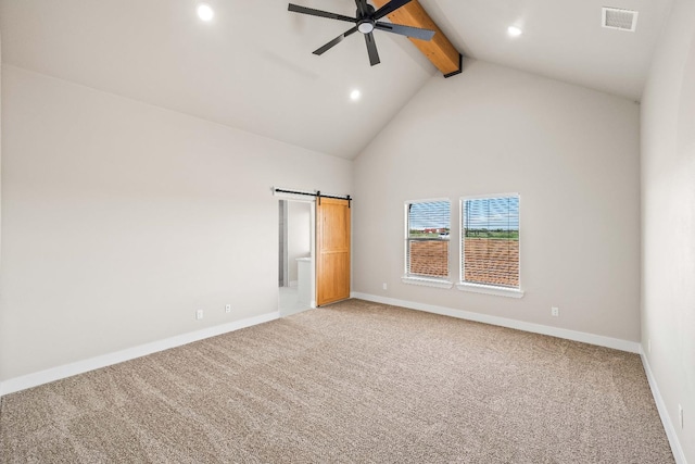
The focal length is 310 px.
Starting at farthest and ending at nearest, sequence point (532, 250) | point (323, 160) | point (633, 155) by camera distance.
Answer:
point (323, 160) > point (532, 250) > point (633, 155)

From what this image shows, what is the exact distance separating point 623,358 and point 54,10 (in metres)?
6.54

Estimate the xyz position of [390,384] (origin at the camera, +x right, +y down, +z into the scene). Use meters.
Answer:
(0.41, 1.46, 2.94)

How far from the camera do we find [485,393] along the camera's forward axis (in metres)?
2.77

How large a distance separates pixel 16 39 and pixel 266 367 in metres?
3.75

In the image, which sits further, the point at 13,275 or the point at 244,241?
the point at 244,241

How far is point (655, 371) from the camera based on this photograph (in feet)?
8.89

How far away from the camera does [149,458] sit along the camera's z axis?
199cm

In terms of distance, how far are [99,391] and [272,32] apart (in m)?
3.99

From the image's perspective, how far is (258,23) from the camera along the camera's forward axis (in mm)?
3250

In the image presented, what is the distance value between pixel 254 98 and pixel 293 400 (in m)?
3.65

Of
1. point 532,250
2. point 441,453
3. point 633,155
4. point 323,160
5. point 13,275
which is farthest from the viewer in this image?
point 323,160

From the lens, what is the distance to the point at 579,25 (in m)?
2.74

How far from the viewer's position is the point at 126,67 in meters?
3.17

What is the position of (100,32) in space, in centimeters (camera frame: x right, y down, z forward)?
(-227, -184, 281)

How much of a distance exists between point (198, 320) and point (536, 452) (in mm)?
3878

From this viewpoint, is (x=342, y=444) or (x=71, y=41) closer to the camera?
(x=342, y=444)

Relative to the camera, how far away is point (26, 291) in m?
2.86

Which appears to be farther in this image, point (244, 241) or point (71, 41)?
point (244, 241)

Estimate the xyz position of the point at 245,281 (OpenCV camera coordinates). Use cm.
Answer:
(-155, 76, 466)

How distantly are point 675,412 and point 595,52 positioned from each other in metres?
3.14

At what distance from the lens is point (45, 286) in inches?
116

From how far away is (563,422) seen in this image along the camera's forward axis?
236 cm
